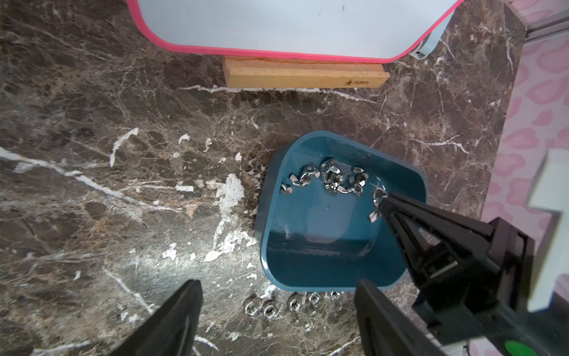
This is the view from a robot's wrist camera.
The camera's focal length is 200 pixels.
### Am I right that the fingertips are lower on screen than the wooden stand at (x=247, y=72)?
yes

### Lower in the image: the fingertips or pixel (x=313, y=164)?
the fingertips

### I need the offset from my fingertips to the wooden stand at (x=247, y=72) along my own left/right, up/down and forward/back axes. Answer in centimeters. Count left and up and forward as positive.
(2.6, 8.6, 12.9)

